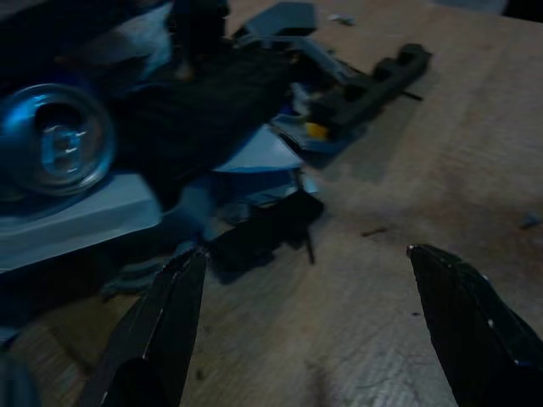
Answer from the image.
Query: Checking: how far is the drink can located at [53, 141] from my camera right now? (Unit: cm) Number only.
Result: 16.8
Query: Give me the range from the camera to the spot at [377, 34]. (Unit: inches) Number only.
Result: 18.1
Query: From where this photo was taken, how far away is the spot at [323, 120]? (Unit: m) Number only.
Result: 0.278
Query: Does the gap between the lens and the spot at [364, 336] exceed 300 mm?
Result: no
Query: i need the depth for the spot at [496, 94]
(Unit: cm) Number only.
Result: 36.6
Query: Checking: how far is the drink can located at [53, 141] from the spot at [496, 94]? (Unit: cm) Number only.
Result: 40.7
